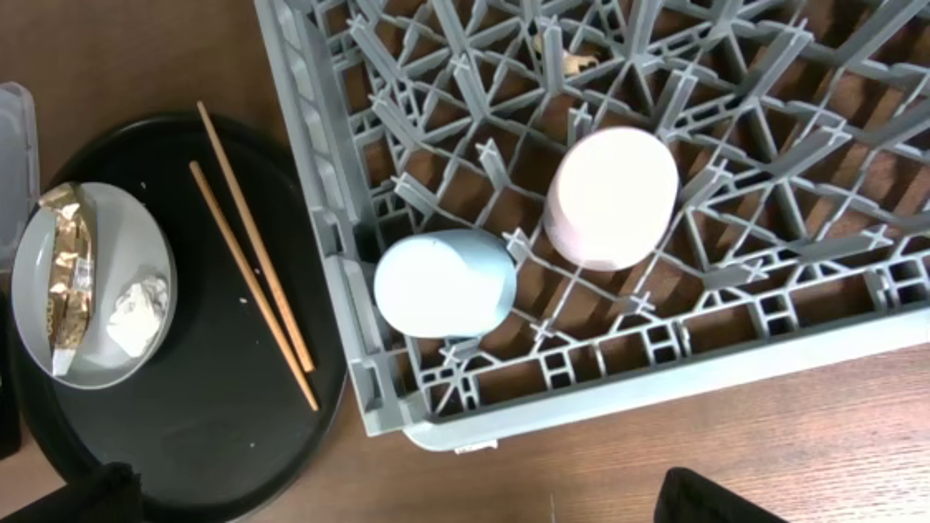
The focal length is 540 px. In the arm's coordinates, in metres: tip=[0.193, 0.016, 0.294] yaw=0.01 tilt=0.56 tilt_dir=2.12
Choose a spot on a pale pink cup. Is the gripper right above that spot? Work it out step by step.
Pale pink cup: at (611, 192)
Going straight down, the gripper lands at: (525, 365)
Error right in the image ≈ 0.050 m
Error up in the image ≈ 0.097 m
Image right, in the arm's axes = (cos(yaw), sin(yaw)) = (cos(0.01), sin(0.01)) = (1.000, 0.010)
Image up, in the arm's axes = (-sin(yaw), cos(yaw)) = (-0.010, 1.000)
Move = error right · image right + error up · image up = 0.050 · (1.000, 0.010) + 0.097 · (-0.010, 1.000) = (0.049, 0.098) m
Goal = tip + move = (0.193, 0.016) + (0.049, 0.098) = (0.242, 0.114) m
Distance to move = √(0.049² + 0.098²) = 0.110 m
Lined up (within 0.02 m)? 0.110 ≥ 0.02, so no
